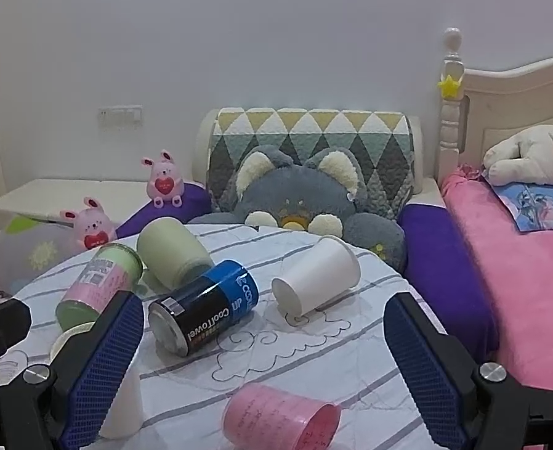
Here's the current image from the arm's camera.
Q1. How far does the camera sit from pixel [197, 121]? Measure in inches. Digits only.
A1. 55.9

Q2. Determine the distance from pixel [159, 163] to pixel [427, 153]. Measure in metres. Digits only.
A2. 0.917

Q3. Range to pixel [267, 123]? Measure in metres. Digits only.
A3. 1.244

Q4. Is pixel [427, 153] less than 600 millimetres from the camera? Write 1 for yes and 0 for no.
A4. 0

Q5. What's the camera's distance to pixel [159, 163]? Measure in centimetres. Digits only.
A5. 108.9

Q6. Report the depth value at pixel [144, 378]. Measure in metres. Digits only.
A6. 0.345

